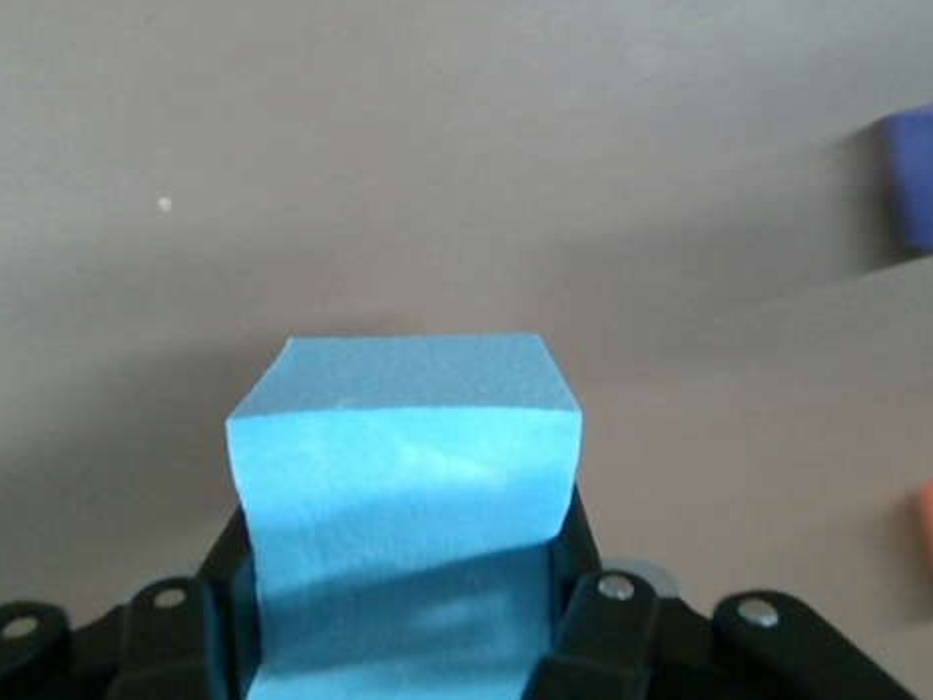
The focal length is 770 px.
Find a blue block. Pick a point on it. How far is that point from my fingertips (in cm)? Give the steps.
Where the fingertips would meet: pixel (412, 517), depth ~ 16.4 cm
Blue block: pixel (403, 463), depth ~ 12.9 cm
Forward = object depth - fingertip depth = 12.9 - 16.4 = -3.5 cm
Right of the fingertips ~ 0.1 cm
Down from the fingertips ~ -2.2 cm
Distance = sqrt(forward**2 + right**2 + down**2) = sqrt((-3.5)**2 + 0.1**2 + (-2.2)**2) = 4.1 cm
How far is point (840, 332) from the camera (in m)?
0.35
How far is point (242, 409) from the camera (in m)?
0.13
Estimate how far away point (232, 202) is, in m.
0.31
